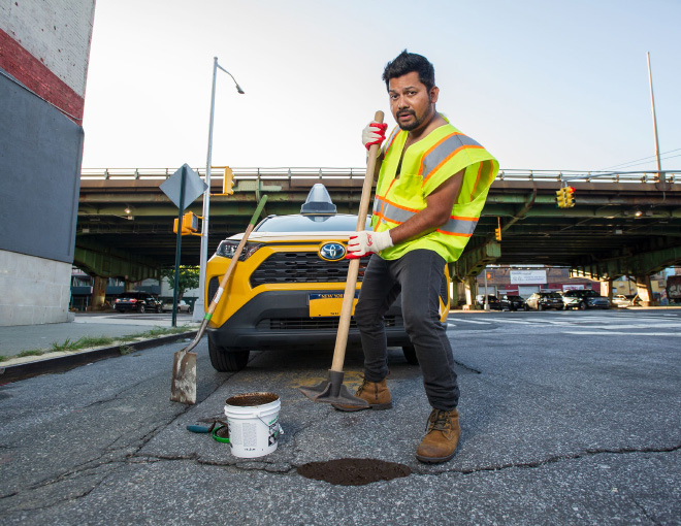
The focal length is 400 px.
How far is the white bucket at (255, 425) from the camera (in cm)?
162.1
